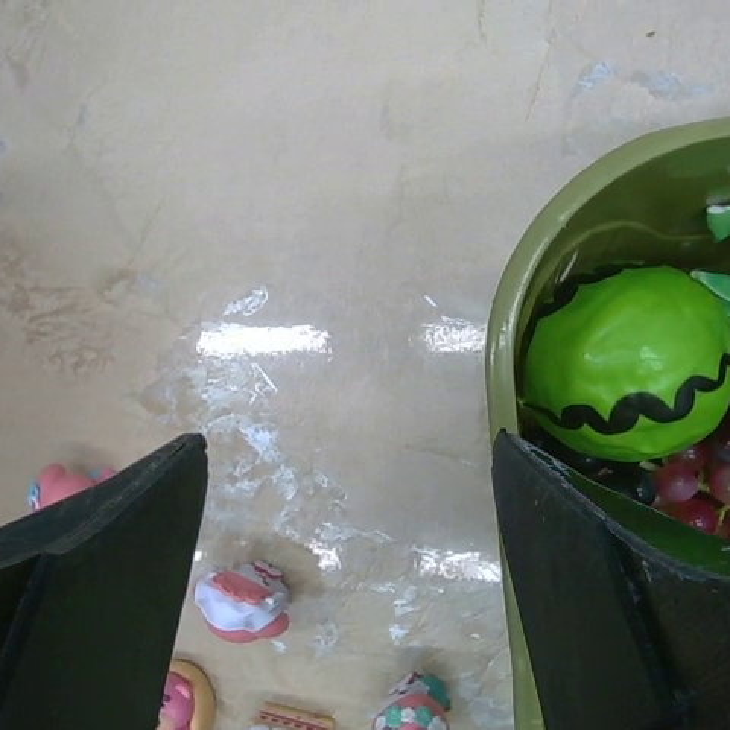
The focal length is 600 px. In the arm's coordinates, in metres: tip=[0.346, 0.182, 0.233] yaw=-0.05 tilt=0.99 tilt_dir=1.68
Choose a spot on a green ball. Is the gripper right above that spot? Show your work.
Green ball: pixel (633, 364)
Spot straight below the gripper: (440, 438)
Gap right in the image ≈ 0.084 m
Gap up in the image ≈ 0.027 m
Image right, in the arm's axes = (cos(yaw), sin(yaw)) = (cos(-0.05), sin(-0.05)) = (0.999, -0.050)
Image up, in the arm's axes = (-sin(yaw), cos(yaw)) = (0.050, 0.999)
Move = gap right × image right + gap up × image up = 0.084 × (0.999, -0.050) + 0.027 × (0.050, 0.999) = (0.085, 0.023) m
New position = tip + move = (0.346, 0.182) + (0.085, 0.023) = (0.431, 0.205) m
Length of the move = √(0.085² + 0.023²) = 0.088 m
Lined up (within 0.02 m)? 0.088 ≥ 0.02, so no
